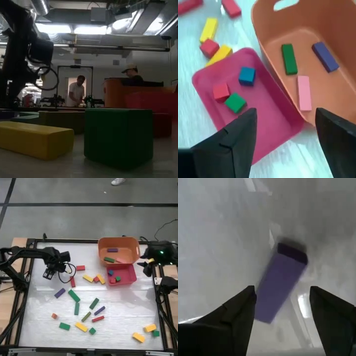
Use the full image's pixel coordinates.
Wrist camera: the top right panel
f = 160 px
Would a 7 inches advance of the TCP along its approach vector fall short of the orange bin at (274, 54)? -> yes
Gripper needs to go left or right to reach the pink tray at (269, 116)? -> left
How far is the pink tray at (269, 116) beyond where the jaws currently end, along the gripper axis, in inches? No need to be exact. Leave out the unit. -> 8
